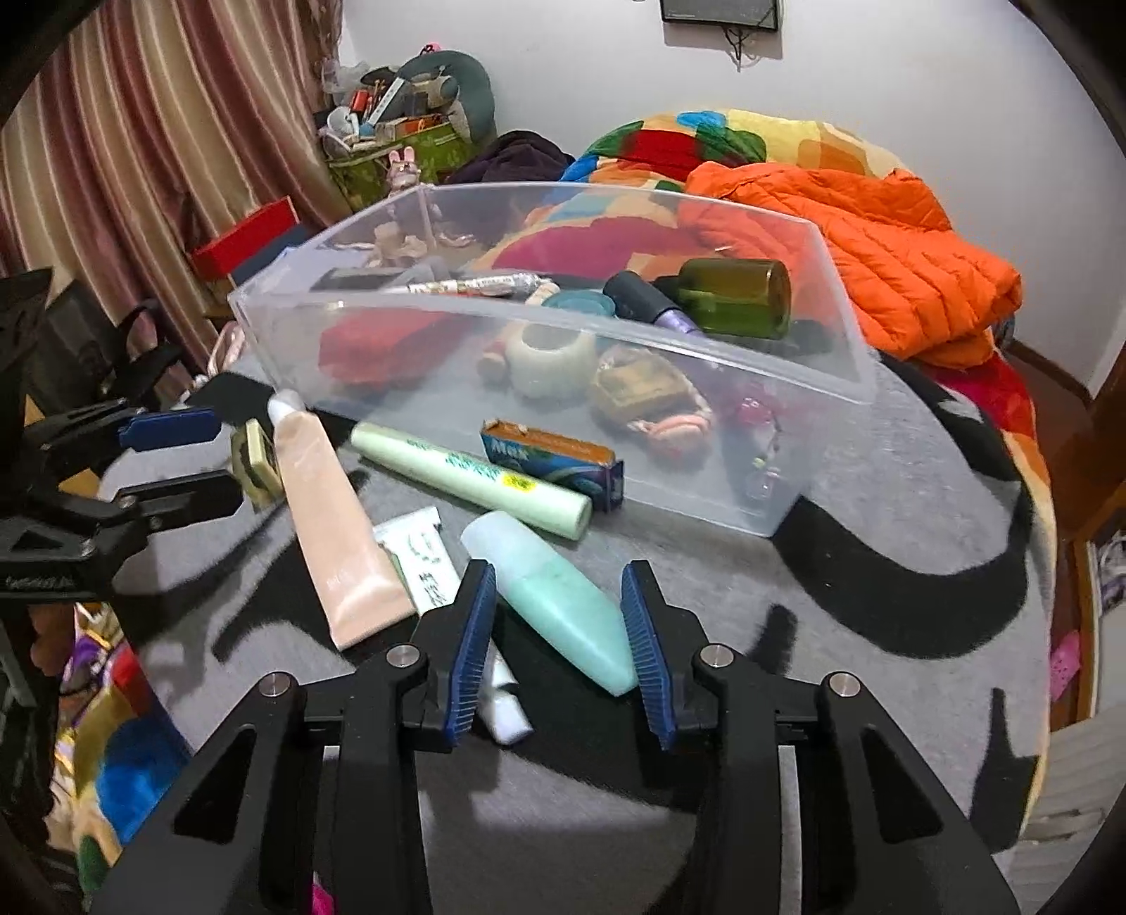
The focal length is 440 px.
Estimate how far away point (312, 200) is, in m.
1.365
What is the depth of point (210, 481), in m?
0.122
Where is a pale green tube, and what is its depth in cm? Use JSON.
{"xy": [472, 472], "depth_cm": 15.2}
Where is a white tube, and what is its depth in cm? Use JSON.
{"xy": [423, 557], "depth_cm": 13.4}
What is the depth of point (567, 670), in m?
0.117
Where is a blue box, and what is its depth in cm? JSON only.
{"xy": [553, 469], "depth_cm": 14.6}
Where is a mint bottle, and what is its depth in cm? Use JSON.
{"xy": [557, 606], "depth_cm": 11.7}
